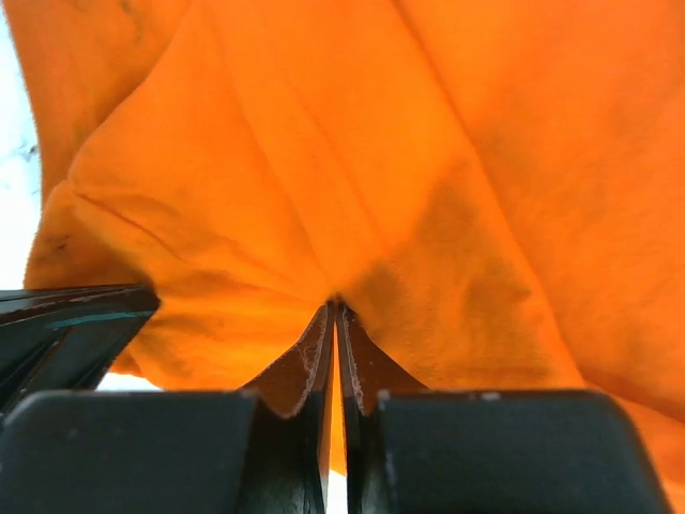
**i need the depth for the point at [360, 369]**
8.9 centimetres

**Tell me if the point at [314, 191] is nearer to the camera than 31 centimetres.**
yes

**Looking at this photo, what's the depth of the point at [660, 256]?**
11.1 centimetres

